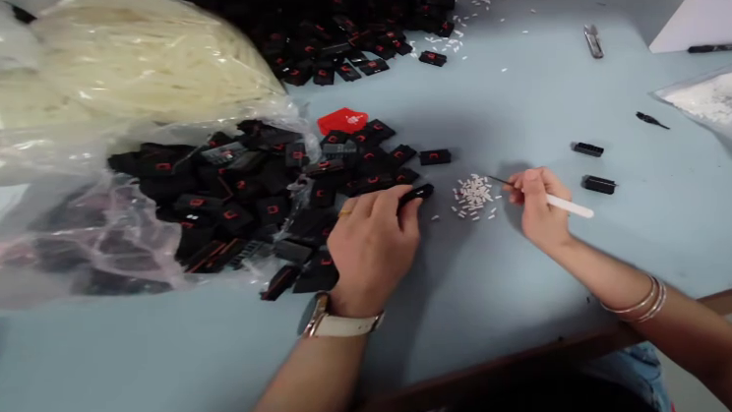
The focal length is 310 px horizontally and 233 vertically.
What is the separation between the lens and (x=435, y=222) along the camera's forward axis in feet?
1.269

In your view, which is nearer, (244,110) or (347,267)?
(347,267)

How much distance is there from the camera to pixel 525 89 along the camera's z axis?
0.386 meters

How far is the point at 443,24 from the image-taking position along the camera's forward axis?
0.445 meters

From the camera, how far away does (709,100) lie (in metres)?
0.279

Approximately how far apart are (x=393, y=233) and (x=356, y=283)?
0.196ft

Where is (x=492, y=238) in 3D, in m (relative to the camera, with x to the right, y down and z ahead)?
(0.129, 0.056, 0.357)

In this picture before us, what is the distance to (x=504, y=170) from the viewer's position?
14.61 inches

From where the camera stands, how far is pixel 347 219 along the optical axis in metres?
0.346

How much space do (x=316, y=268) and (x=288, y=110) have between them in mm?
237

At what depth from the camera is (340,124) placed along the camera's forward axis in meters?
0.462

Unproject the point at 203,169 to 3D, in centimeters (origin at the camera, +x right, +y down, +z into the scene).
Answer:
(-15.4, -5.8, 45.3)

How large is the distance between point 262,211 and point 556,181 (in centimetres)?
30.7

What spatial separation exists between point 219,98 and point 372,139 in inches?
6.76

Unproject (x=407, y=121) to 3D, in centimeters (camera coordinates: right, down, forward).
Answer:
(4.1, -14.4, 43.4)

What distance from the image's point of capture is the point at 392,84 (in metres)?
0.456

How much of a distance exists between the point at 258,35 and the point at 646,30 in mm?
596

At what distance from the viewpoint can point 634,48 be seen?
1.100ft

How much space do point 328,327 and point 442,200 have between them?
17.4 centimetres

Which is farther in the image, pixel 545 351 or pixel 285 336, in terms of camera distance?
pixel 285 336
